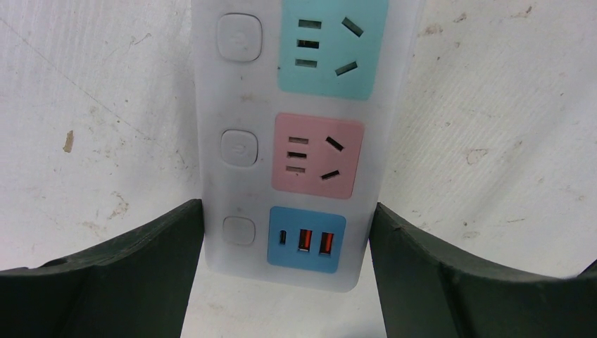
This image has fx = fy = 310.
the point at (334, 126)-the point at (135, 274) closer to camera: The point at (135, 274)
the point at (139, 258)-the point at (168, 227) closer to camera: The point at (139, 258)
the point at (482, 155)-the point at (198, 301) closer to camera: The point at (482, 155)
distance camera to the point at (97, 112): 14.3 cm
